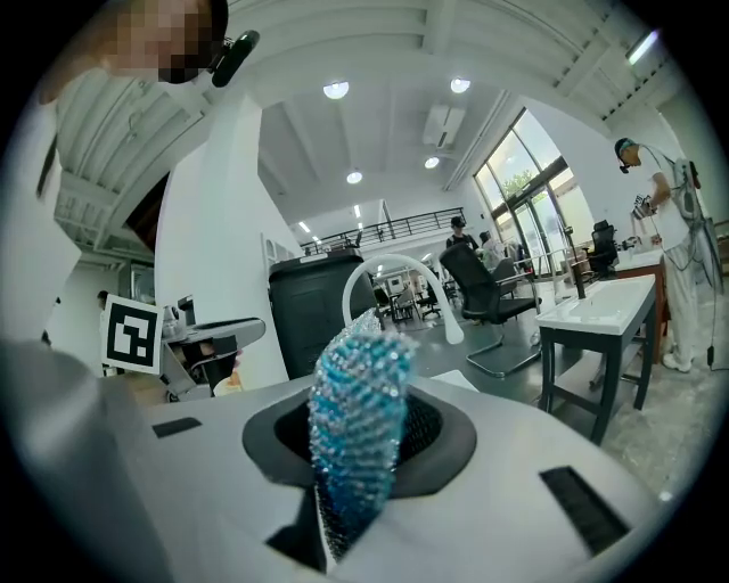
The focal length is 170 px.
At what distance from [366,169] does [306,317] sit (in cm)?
562.2

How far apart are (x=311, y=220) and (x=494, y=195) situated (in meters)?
6.006

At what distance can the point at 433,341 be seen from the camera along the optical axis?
7.338 feet

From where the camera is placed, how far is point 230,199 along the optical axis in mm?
560

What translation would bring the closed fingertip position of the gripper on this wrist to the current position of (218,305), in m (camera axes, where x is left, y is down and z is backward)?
(0.448, 0.003, -0.333)

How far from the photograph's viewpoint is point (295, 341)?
764mm

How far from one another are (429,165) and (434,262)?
124.42 inches

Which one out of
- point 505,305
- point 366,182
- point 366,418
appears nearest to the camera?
point 366,418

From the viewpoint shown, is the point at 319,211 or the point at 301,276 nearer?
the point at 301,276

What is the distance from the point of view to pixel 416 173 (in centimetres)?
510.0

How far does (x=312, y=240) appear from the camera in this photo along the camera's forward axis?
6087 millimetres

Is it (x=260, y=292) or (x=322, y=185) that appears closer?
(x=260, y=292)

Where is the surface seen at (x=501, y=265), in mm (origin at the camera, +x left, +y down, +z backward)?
(-1408, -223, -1480)

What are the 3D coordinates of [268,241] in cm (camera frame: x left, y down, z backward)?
(127.2, -60.7, -206.9)

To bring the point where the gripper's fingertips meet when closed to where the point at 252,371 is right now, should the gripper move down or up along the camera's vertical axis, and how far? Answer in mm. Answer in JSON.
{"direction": "down", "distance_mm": 184}

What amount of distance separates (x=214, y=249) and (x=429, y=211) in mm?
6186

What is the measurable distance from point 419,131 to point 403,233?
3.168 meters

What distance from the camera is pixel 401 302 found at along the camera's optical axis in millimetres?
4016

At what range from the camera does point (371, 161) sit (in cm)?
446.5

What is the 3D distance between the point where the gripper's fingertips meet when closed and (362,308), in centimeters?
74.1

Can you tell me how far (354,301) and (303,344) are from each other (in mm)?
323

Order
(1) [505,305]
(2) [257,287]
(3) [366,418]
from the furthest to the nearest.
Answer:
(1) [505,305] → (2) [257,287] → (3) [366,418]

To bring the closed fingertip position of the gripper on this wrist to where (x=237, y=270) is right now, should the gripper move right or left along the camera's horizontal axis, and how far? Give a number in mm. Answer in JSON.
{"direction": "left", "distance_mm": 470}

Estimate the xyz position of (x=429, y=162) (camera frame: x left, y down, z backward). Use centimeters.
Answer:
(-203.2, -388.1, -443.2)

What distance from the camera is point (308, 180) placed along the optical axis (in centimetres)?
519.6

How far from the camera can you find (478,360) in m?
1.253

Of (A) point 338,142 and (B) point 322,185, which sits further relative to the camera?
(B) point 322,185
